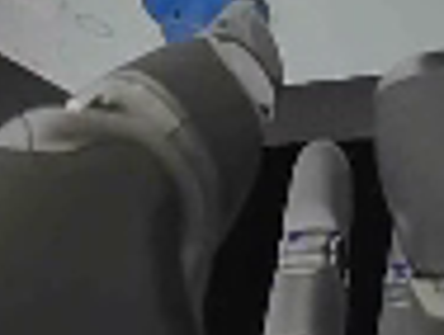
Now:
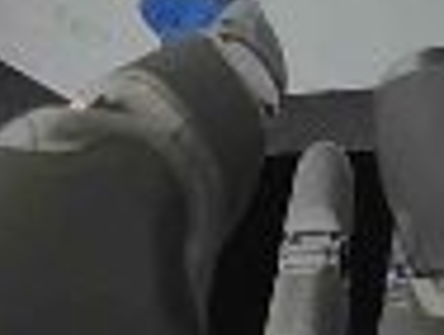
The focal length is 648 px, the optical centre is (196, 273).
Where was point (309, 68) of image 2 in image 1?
[309, 58]
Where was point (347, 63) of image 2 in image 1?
[349, 51]
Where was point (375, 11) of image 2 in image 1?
out of view
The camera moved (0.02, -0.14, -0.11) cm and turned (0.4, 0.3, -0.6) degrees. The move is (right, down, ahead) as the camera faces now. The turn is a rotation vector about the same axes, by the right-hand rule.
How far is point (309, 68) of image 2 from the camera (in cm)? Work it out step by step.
In image 1: (309, 58)
Lens distortion: too large to triangulate
Depth by eye ≈ 32.1 cm
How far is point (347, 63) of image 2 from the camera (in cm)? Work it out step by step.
In image 1: (349, 51)
Lens distortion: too large to triangulate
Depth by eye ≈ 30.3 cm
